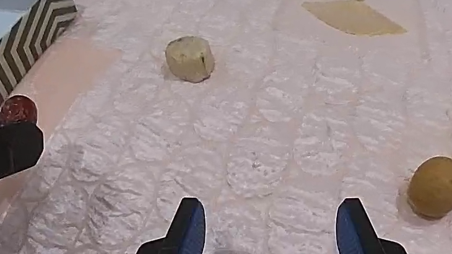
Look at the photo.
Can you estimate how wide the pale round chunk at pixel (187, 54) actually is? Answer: About 0.03 m
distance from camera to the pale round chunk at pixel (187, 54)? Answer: About 0.21 m
